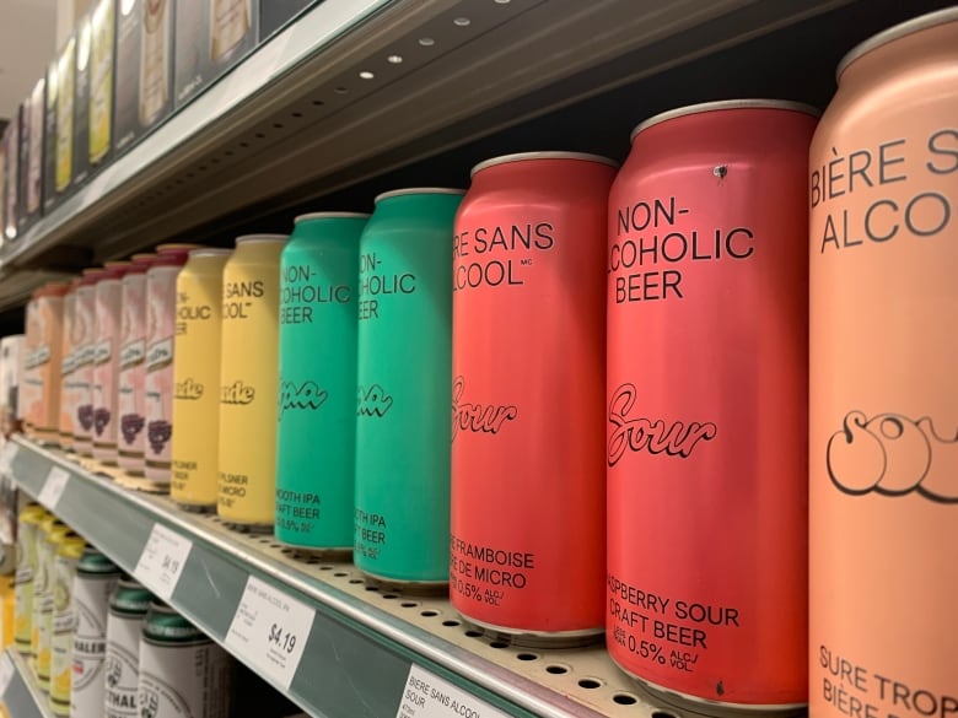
Can I get the width of the non-alcoholic beer can at pixel (709, 409), in cm? Roughly is fine.

6 centimetres.

What's the 3D distance the non-alcoholic beer can at pixel (709, 409) to the yellow can at pixel (251, 382), in cm? Roughly is fine.

27 centimetres.

Do you think the non-alcoholic beer can at pixel (709, 409) or the teal can at pixel (405, 388) is closer to the camera?

The non-alcoholic beer can.

Estimate the physical length of the can lid at pixel (725, 106) from the picture. Use cm. Roughly is fine.

5 centimetres.

